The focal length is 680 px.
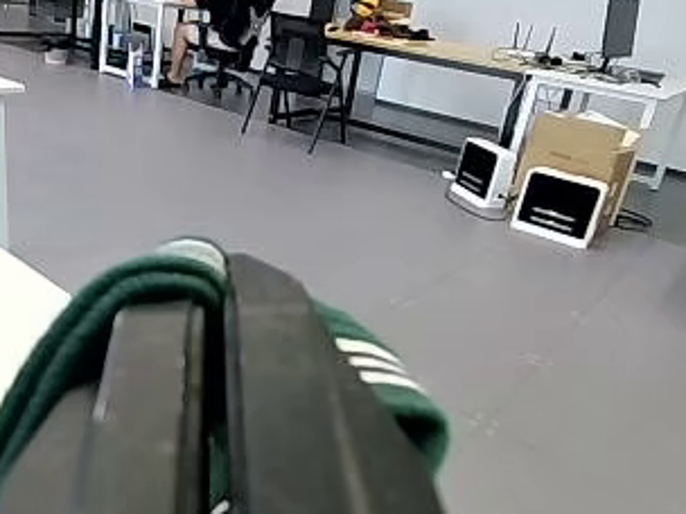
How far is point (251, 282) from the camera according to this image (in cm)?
8.3

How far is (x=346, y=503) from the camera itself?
65 millimetres

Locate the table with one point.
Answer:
(621,86)

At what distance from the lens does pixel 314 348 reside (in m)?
0.074

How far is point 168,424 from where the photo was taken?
68 mm

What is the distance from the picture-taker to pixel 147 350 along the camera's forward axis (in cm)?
7.3

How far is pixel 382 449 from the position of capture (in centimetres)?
7.0

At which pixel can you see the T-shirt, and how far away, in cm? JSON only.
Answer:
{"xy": [50, 366], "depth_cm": 7.7}

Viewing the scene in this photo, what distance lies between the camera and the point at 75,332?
77 mm
